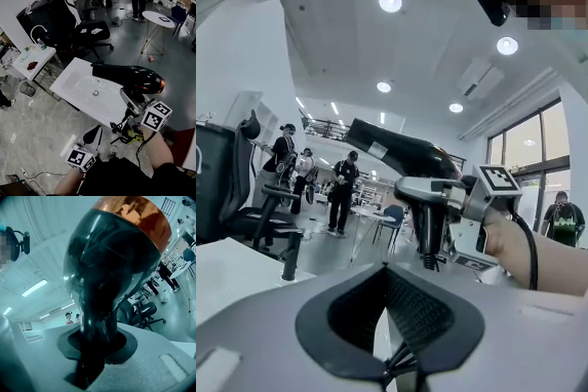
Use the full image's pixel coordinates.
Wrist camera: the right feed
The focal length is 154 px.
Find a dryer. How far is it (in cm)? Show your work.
Position in the image: (396, 149)
Edges: (396, 170), (407, 136)
Span in pixels = sqrt((407 - 396)**2 + (170 - 136)**2) = 36 px
Actual span ~ 6.1 cm
Depth = focal length * actual span / span in pixels = 154 * 6.1 / 36 = 26.1 cm
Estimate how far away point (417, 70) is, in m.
3.932
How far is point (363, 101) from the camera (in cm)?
573.3
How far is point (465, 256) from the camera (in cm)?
17.2
